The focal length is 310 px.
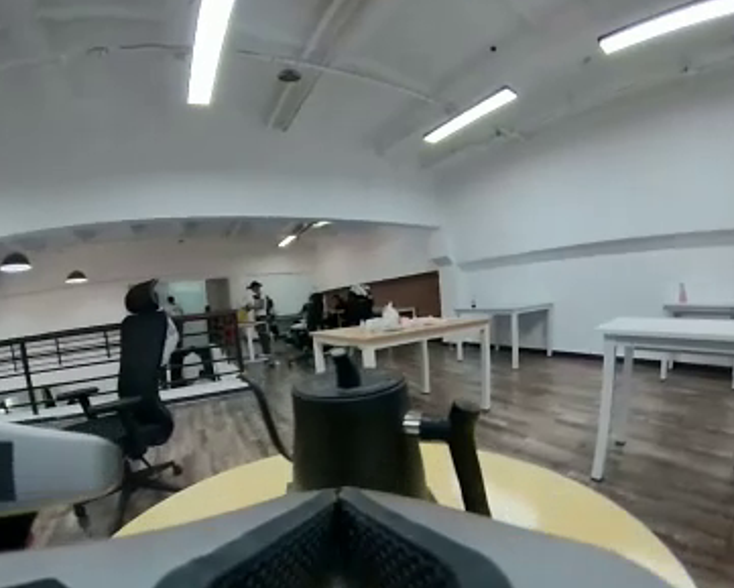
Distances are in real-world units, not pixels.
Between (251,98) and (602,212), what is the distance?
15.528 ft

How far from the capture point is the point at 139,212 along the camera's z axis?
10.676 ft

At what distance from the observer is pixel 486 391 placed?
8.509 feet

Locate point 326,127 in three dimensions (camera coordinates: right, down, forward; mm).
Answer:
(-576, -2554, 4469)

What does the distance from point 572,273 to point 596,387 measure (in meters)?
1.78

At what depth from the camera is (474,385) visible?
128.31 inches

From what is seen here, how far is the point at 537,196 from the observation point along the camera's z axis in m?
4.24

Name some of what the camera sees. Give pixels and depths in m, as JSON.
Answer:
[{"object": "kettle", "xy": [354, 432], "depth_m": 0.249}]

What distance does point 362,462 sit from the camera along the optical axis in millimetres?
246

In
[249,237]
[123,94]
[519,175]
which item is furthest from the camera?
[249,237]

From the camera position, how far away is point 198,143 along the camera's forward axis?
3.67 meters

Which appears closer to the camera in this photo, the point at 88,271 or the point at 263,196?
the point at 263,196

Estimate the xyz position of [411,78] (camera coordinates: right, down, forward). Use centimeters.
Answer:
(58.6, -268.4, 352.1)

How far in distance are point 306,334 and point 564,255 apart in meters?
4.33

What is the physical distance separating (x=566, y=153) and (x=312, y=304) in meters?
4.60

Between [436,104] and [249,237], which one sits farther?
[249,237]

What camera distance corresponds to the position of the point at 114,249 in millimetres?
5591

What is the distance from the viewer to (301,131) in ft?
14.61
